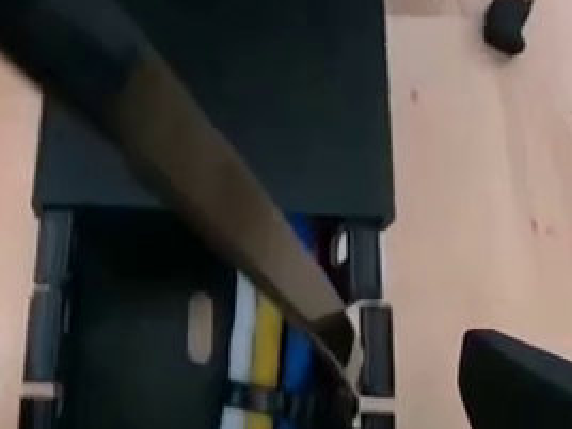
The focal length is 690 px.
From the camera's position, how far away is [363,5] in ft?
0.341

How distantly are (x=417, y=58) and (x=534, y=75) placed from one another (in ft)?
0.088

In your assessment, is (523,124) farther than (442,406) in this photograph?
Yes

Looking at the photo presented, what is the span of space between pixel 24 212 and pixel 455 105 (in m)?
0.097

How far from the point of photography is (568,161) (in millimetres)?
162

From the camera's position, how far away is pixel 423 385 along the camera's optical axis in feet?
0.464

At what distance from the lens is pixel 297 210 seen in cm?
9.4

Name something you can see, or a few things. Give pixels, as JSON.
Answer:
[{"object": "thin black tie", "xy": [276, 404]}]

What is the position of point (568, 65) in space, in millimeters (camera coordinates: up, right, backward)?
(34, 63, -170)

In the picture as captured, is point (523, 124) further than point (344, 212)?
Yes

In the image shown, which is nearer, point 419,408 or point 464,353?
point 464,353

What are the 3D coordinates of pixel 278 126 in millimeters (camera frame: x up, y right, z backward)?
(12, -1, -96)

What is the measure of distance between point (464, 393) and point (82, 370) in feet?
0.222

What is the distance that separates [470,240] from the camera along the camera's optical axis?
15.3cm

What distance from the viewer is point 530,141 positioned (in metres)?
0.162

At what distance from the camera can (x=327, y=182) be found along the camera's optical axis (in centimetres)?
9.6

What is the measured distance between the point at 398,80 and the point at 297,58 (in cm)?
6.6

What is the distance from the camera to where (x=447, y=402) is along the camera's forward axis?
141 millimetres
